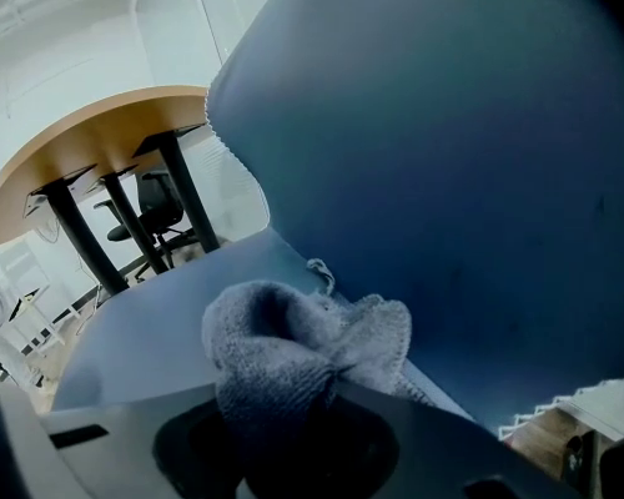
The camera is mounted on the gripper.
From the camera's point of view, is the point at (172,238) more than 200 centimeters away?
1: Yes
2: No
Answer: 2
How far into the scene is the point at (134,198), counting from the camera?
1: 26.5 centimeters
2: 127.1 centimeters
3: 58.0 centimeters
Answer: 2
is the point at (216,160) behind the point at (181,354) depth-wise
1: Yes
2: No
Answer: 1
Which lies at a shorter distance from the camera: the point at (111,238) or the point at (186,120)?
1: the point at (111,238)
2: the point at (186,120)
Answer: 2
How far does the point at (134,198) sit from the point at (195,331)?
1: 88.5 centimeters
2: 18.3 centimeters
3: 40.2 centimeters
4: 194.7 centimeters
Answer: 4
